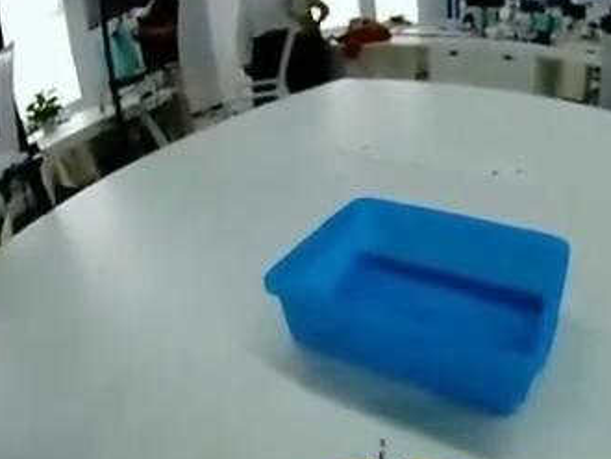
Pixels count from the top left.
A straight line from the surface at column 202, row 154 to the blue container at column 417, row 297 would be 53.5 cm long.
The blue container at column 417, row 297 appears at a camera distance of 27.0 cm.
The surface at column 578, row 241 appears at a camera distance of 29.7 cm.
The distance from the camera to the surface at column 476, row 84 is 229.3 cm.
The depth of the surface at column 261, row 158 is 60.5 cm.
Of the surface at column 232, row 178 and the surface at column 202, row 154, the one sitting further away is the surface at column 202, row 154.
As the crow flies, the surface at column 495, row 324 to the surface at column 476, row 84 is 250.7 cm.
